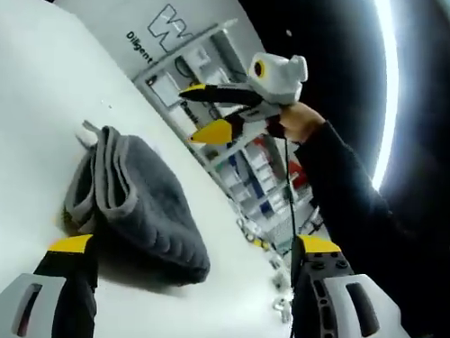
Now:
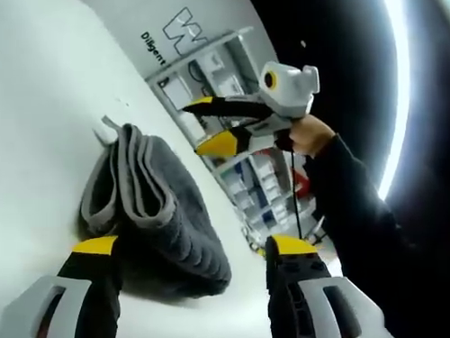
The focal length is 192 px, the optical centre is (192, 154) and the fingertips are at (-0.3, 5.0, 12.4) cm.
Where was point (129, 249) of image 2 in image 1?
[106, 240]
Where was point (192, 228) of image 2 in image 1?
[165, 219]
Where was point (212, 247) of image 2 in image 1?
[184, 234]
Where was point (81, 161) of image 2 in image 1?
[64, 164]
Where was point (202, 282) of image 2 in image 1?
[180, 270]
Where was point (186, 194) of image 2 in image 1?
[163, 188]
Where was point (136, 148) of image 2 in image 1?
[112, 148]
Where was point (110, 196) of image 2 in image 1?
[88, 192]
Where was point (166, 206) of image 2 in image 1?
[129, 197]
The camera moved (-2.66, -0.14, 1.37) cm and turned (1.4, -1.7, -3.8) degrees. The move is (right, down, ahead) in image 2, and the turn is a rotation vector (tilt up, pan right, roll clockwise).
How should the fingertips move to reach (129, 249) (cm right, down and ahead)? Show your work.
In image 1: (106, 240)
Lens distortion: too large to triangulate
Estimated depth ~ 13.0 cm
Right of the camera ~ -4.9 cm
Down from the camera ~ 7.4 cm
From the fingertips = (right, down, depth) - fingertips = (-4.9, 7.4, 13.0) - (-0.3, 5.0, 12.4) = (-4.6, 2.4, 0.6) cm
Between the fingers? no
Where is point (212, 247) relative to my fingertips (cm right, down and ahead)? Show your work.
In image 1: (184, 234)
Lens distortion: too large to triangulate
Estimated depth ~ 16.6 cm
Right of the camera ~ 1.9 cm
Down from the camera ~ 8.8 cm
From the fingertips = (right, down, depth) - fingertips = (1.9, 8.8, 16.6) - (-0.3, 5.0, 12.4) = (2.2, 3.8, 4.2) cm
Between the fingers? no
